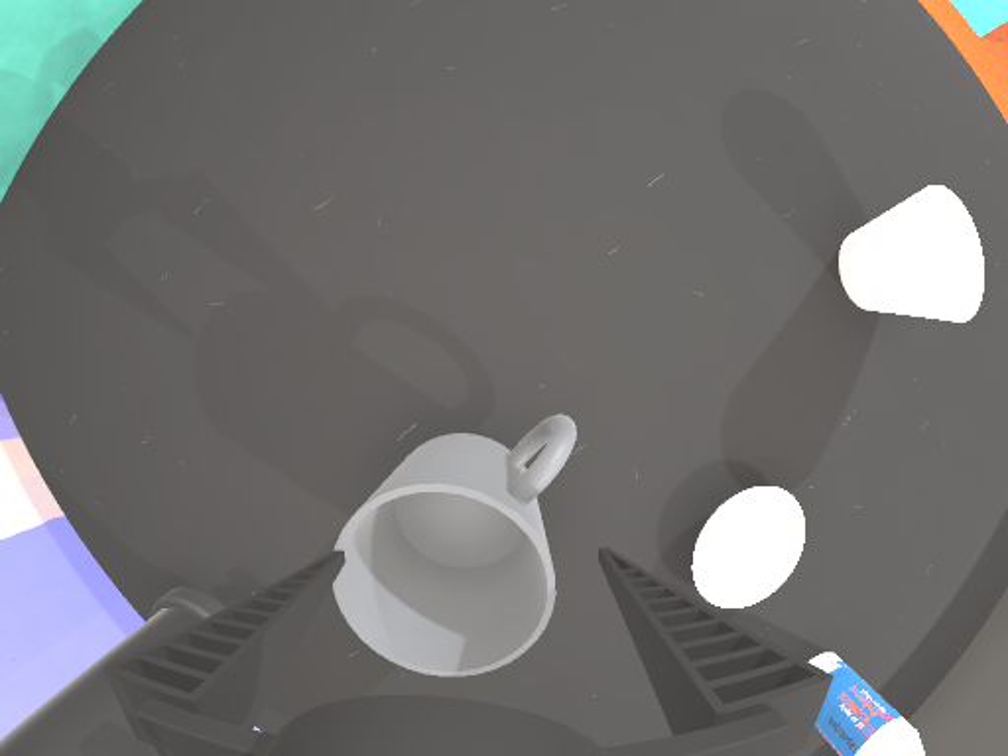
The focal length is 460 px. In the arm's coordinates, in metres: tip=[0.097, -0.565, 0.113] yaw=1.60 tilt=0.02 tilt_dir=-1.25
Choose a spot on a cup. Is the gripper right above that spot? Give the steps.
Cup: pixel (896, 266)
Going straight down, the gripper lands at: (482, 481)
Error right in the picture ≈ 0.240 m
Error up in the picture ≈ 0.121 m
Picture right, in the arm's axes = (cos(yaw), sin(yaw)) = (cos(1.60), sin(1.60)) = (-0.029, 1.000)
Picture up, in the arm's axes = (-sin(yaw), cos(yaw)) = (-1.000, -0.029)
Move = error right · picture right + error up · picture up = 0.240 · (-0.029, 1.000) + 0.121 · (-1.000, -0.029) = (-0.128, 0.236) m
Goal = tip + move = (0.097, -0.565) + (-0.128, 0.236) = (-0.031, -0.329) m
Distance to move = √((-0.128)² + 0.236²) = 0.268 m
Lined up (within 0.02 m)? 0.268 ≥ 0.02, so no
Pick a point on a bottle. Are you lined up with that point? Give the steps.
Bottle: pixel (861, 717)
Going straight down, the gripper lands at: (482, 481)
Error right in the picture ≈ 0.261 m
Error up in the picture ≈ -0.182 m
Picture right, in the arm's axes = (cos(yaw), sin(yaw)) = (cos(1.60), sin(1.60)) = (-0.029, 1.000)
Picture up, in the arm's axes = (-sin(yaw), cos(yaw)) = (-1.000, -0.029)
Move = error right · picture right + error up · picture up = 0.261 · (-0.029, 1.000) + (-0.182) · (-1.000, -0.029) = (0.174, 0.266) m
Goal = tip + move = (0.097, -0.565) + (0.174, 0.266) = (0.271, -0.299) m
Distance to move = √(0.174² + 0.266²) = 0.318 m
Lined up (within 0.02 m)? 0.318 ≥ 0.02, so no
